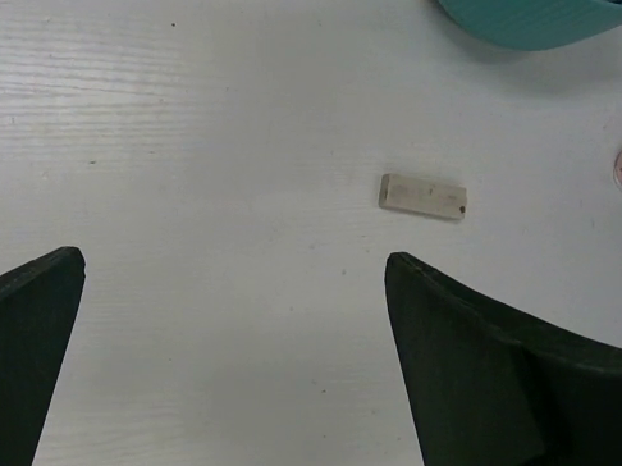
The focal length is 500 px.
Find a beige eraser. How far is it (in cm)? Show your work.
Location: (403, 193)
Endpoints: (380, 190), (466, 203)
Span in the image = sqrt((466 - 380)^2 + (203 - 190)^2) = 87 px
Actual span ≈ 5.6 cm
Distance from the camera = focal length * actual span / span in the image = 500 * 5.6 / 87 = 32.2 cm
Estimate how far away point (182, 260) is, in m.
0.293
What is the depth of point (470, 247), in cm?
32.4
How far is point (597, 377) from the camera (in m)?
0.059
